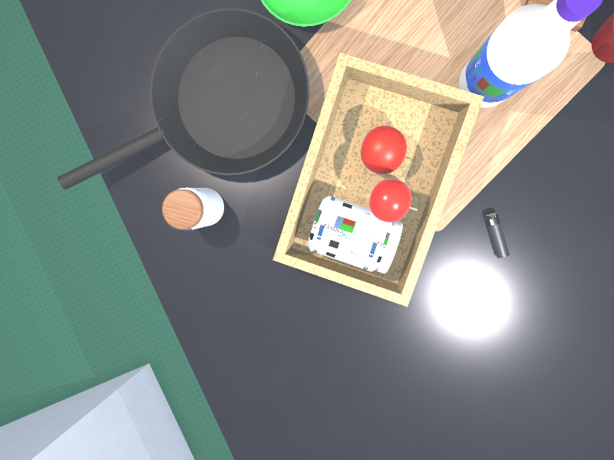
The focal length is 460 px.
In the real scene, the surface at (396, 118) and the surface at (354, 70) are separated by 4.1 inches, point to point.
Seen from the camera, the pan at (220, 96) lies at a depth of 28.3 inches.
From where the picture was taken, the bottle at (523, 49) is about 18.4 inches away.
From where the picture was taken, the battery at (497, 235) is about 26.6 inches away.
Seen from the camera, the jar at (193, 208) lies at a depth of 24.9 inches.
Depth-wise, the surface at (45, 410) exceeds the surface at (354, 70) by 36.0 inches.
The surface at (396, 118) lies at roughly 27.3 inches from the camera.
